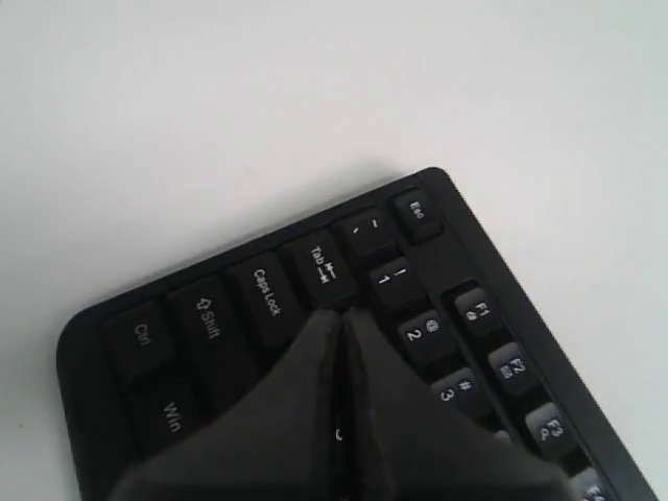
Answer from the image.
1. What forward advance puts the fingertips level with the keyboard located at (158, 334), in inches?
1.2 inches forward.
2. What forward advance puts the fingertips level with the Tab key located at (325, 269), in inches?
1.9 inches forward.
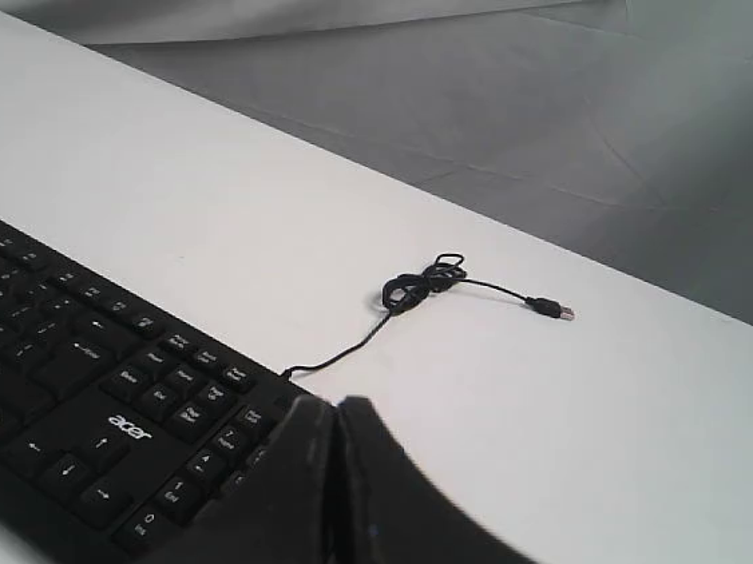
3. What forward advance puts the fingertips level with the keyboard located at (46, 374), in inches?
7.3 inches forward.
